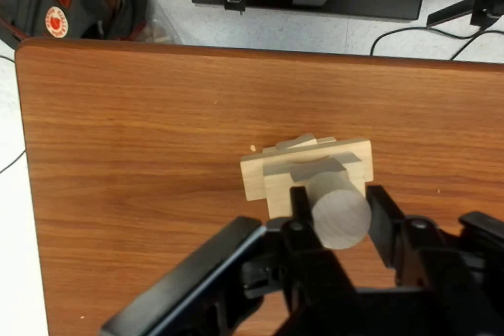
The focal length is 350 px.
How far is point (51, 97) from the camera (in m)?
0.286
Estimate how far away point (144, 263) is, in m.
0.323
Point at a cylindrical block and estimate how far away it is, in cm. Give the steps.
Location: (340, 206)
Endpoints: (332, 172), (348, 247)
Apparent size = sqrt((348 - 332)^2 + (247 - 172)^2) = 77 px
Physical size: about 3.7 cm
Depth = focal length * physical size / apparent size = 350 * 3.7 / 77 = 16.8 cm
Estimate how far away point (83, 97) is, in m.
0.286
